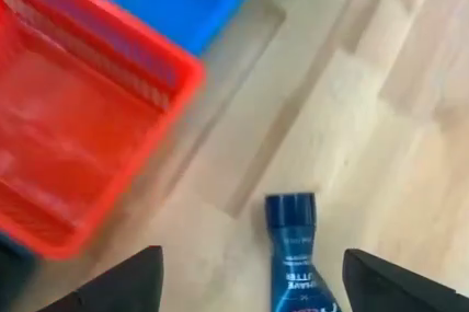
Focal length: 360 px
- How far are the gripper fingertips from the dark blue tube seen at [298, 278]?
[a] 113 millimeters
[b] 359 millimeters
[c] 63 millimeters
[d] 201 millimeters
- [a] 113 millimeters
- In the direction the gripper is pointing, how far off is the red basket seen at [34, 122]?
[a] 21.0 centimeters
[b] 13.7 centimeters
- [b] 13.7 centimeters
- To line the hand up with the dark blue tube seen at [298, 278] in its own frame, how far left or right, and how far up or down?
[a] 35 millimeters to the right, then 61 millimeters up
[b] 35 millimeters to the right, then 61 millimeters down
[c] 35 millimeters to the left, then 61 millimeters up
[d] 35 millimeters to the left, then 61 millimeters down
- [b] 35 millimeters to the right, then 61 millimeters down
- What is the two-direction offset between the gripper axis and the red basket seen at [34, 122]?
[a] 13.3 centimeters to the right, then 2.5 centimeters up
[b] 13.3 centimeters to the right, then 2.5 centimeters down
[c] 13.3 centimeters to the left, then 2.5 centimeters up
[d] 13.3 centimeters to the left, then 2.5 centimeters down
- [c] 13.3 centimeters to the left, then 2.5 centimeters up
